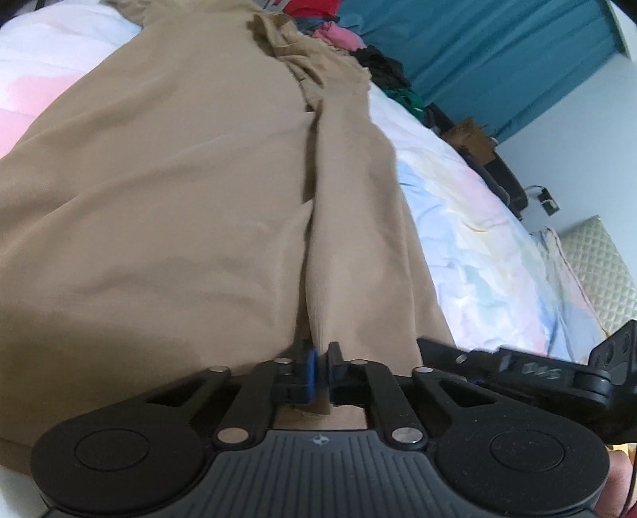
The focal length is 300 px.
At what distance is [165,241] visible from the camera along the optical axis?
11.7 centimetres

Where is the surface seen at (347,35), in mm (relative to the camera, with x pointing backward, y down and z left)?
(-1091, -1159, -109)

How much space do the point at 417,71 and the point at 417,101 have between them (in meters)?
0.449

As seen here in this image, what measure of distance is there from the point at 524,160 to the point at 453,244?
1.890 metres

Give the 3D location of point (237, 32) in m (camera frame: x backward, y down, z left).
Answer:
(-0.289, -0.328, 0.119)

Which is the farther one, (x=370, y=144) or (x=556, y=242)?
(x=556, y=242)

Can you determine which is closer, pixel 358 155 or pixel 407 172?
pixel 358 155

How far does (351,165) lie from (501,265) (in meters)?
0.497

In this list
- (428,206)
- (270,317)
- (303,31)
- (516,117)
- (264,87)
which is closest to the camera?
(270,317)

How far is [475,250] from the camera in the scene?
1.538 ft

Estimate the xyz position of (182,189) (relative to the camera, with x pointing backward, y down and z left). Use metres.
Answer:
(-0.133, -0.043, 0.072)

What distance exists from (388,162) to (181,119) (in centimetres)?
18.1

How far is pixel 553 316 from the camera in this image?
0.746 metres

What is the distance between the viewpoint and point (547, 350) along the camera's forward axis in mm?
633

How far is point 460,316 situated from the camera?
0.310 meters

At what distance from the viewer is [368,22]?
113.2 cm

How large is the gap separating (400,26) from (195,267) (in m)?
1.784

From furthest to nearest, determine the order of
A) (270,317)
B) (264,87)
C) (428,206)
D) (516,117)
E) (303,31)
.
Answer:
(516,117) → (303,31) → (428,206) → (264,87) → (270,317)

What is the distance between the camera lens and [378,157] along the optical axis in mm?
255

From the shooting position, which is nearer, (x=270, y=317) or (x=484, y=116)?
(x=270, y=317)

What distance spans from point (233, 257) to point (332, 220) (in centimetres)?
7.1

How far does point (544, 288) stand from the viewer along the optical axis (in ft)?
2.615

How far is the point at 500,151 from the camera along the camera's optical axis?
1820 mm
